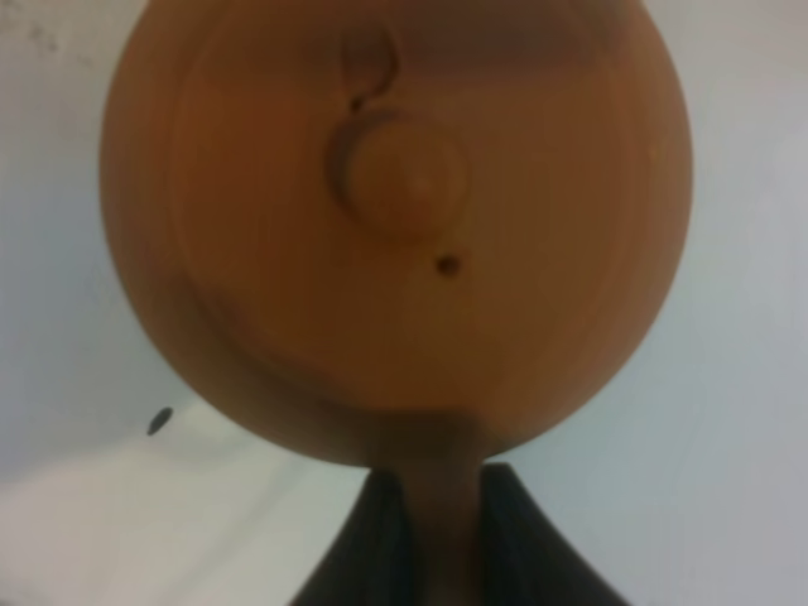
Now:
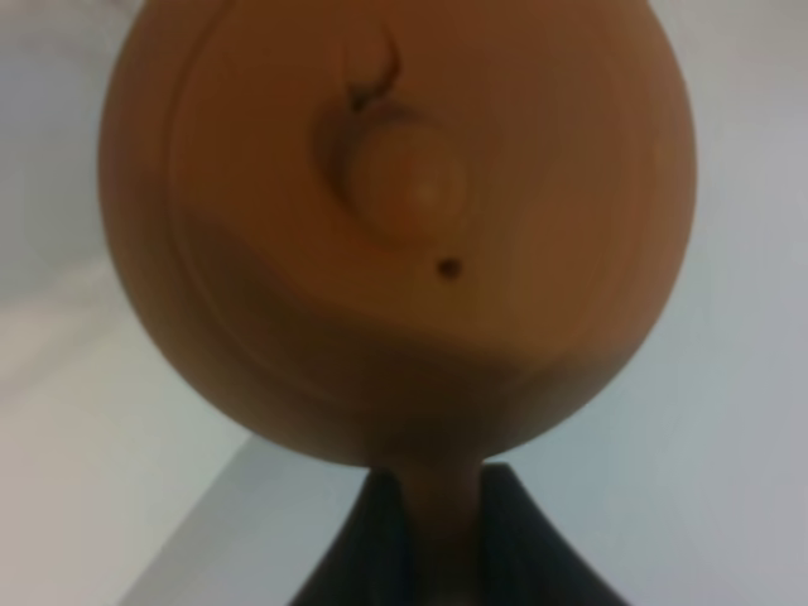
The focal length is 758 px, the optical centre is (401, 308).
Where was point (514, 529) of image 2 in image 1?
on the gripper
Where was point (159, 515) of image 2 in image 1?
hidden
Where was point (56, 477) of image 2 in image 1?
[291, 529]
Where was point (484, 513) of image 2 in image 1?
on the gripper
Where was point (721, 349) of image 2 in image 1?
out of view
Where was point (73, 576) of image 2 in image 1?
out of view
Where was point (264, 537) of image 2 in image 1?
hidden
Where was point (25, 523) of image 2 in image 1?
[278, 575]
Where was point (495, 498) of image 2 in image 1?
on the gripper
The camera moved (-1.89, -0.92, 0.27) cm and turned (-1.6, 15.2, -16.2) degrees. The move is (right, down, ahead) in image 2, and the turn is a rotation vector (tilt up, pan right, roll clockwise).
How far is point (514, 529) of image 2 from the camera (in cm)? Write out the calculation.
In image 1: it moves with the camera, so can't triangulate
Estimated depth ~ 9.4 cm
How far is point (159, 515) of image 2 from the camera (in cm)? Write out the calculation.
In image 1: hidden, so can't triangulate
Estimated depth ~ 37.7 cm
